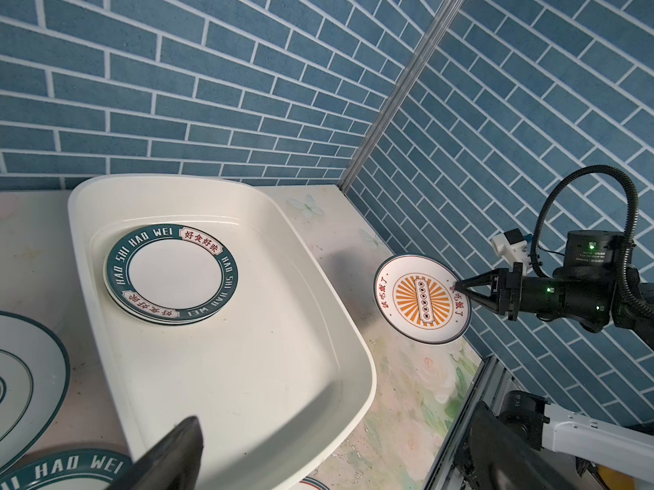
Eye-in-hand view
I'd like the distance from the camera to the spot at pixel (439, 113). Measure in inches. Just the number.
32.0

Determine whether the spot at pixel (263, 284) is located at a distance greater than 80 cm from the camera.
no

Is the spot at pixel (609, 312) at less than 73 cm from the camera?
yes

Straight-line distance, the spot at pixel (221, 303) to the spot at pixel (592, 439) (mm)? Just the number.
613

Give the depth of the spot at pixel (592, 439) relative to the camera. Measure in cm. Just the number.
39.0

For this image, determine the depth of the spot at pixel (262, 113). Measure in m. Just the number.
0.641

